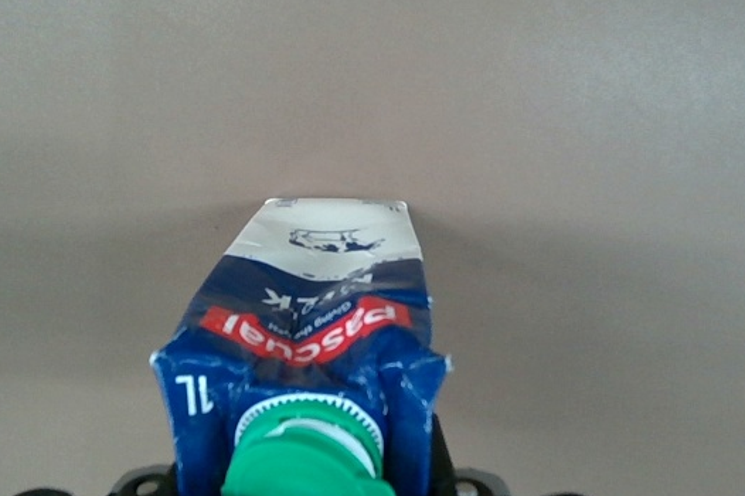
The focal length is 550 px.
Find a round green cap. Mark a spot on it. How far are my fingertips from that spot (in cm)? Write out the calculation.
Where the fingertips would meet: pixel (325, 442), depth ≈ 16.4 cm
Round green cap: pixel (306, 492), depth ≈ 11.2 cm
Forward = object depth - fingertip depth = 11.2 - 16.4 = -5.2 cm
Right of the fingertips ≈ -0.1 cm
Down from the fingertips ≈ -0.9 cm
Total distance = √(forward² + right² + down²) = √((-5.2)² + (-0.1)² + (-0.9)²) = 5.3 cm
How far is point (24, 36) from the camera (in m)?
0.256
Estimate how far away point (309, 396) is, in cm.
11.6
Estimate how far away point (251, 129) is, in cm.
27.4
